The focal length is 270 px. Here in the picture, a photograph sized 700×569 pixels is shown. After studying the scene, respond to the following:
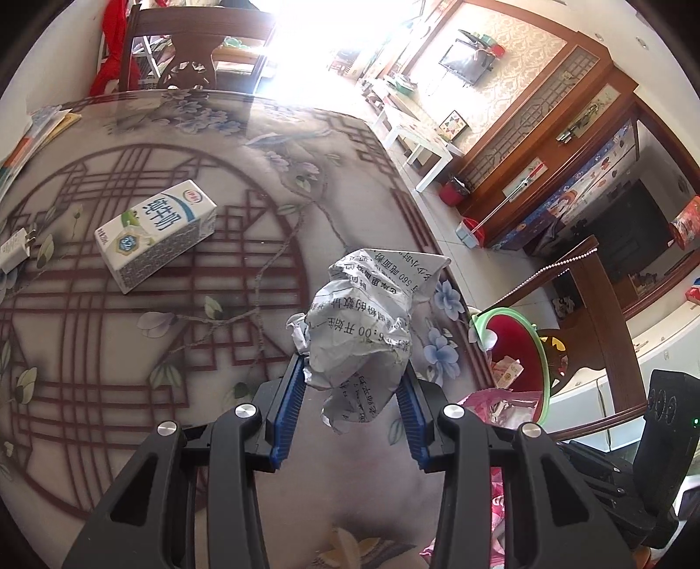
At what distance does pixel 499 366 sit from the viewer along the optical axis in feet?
1.608

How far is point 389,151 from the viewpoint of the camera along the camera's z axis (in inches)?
93.11

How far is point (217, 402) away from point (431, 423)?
0.545 ft

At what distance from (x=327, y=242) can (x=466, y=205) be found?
2.371m

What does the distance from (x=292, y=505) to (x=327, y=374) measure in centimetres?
15.2

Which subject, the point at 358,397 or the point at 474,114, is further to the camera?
the point at 474,114

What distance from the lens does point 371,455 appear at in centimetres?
20.4

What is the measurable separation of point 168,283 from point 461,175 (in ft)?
8.824

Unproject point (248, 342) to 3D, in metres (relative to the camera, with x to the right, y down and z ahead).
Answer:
(-0.083, 0.039, 0.208)

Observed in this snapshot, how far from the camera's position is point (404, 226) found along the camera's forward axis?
0.392m

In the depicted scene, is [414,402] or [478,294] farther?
[478,294]

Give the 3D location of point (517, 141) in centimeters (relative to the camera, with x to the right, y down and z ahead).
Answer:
(145.7, -133.6, 171.8)

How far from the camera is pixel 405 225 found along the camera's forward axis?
0.394 m

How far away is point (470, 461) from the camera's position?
0.052 m

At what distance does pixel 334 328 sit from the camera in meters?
0.092

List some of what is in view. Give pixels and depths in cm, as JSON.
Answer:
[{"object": "crumpled paper ball", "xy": [367, 332], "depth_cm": 8.9}, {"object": "table", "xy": [131, 394], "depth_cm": 14.1}]

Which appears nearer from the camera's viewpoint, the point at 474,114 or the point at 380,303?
the point at 380,303

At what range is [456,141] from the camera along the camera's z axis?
235.3 centimetres
